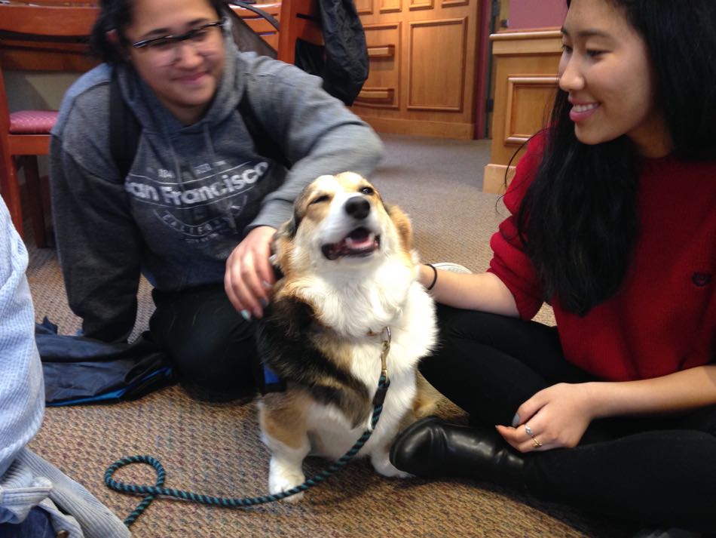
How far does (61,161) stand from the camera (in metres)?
1.25

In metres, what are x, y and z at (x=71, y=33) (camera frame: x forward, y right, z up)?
(2.09, -1.02, 0.84)

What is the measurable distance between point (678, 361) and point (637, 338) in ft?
0.23

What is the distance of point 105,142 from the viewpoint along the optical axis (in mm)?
1222

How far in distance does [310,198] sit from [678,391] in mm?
672

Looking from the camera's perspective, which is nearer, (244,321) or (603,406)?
(603,406)

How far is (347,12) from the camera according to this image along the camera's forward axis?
2.07m

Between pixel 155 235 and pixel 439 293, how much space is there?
0.65m

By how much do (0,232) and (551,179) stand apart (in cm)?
82

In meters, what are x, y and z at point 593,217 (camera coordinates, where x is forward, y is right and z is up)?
(0.98, 0.40, 0.09)

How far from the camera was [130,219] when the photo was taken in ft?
4.38

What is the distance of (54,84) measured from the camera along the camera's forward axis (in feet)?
9.16

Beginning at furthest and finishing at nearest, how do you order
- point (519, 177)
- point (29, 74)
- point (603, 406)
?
point (29, 74) > point (519, 177) > point (603, 406)

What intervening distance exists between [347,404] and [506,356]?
1.04 ft

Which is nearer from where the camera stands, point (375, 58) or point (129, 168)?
point (129, 168)

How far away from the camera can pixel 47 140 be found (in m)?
2.08

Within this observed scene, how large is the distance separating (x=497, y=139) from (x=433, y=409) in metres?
2.27

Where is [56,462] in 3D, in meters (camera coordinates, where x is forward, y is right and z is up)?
(1.12, -0.58, -0.37)

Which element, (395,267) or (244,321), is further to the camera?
(244,321)

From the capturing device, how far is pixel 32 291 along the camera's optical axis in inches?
75.0

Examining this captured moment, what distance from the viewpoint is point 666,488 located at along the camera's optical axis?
824 mm

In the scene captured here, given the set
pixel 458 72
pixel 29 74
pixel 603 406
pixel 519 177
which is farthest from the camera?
pixel 458 72

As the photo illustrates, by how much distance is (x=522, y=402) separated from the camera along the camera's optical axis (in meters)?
1.02
